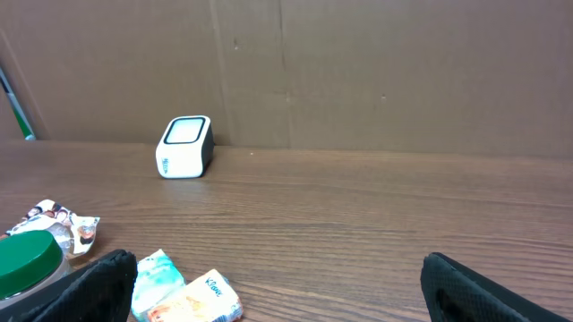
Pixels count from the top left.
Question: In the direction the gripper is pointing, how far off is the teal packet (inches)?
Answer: 5.6 inches

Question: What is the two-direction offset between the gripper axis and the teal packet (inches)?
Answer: 5.0 inches to the left and 6.4 inches down

